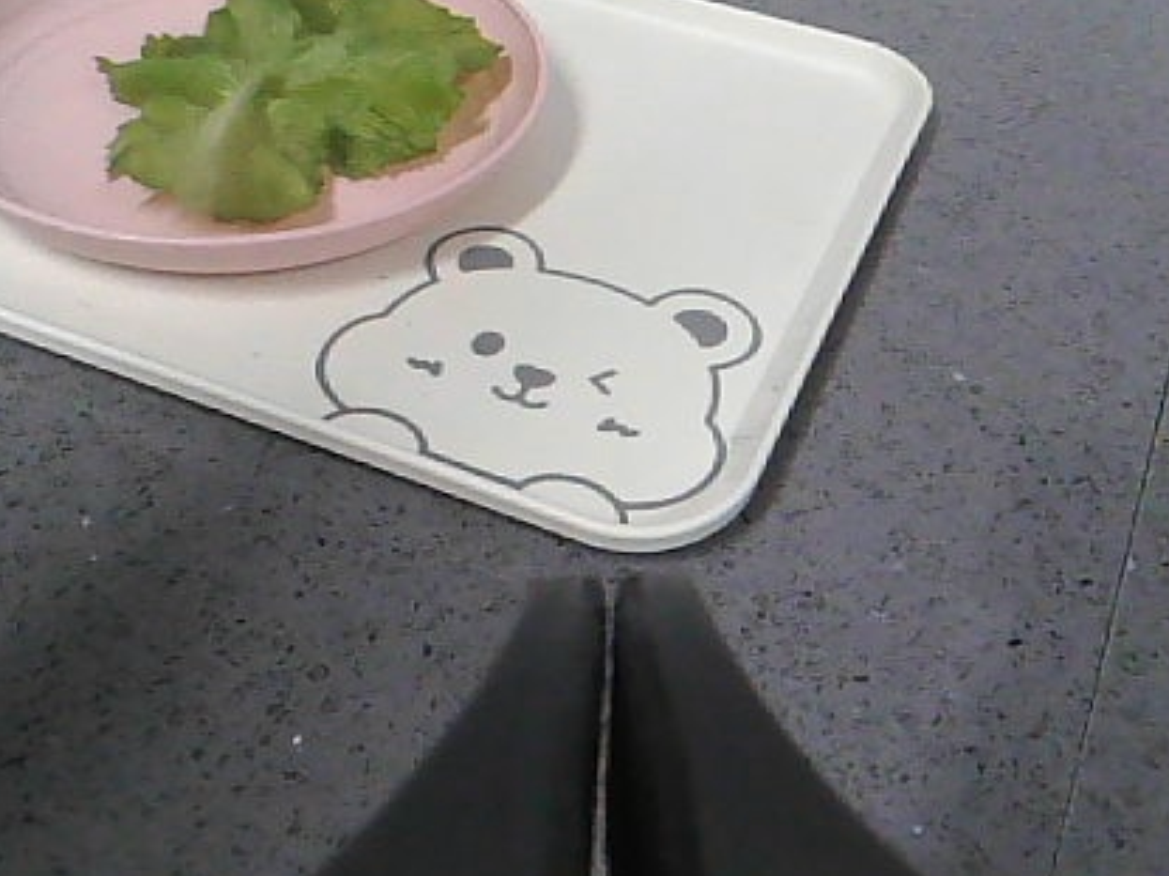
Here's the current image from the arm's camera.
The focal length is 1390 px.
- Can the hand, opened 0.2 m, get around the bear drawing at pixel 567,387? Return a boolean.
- true
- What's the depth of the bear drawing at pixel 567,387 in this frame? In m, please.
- Around 0.386 m.
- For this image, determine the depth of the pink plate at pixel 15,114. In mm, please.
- Its depth is about 454 mm.
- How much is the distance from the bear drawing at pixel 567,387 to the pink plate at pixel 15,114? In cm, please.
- About 21.1 cm, straight-line.
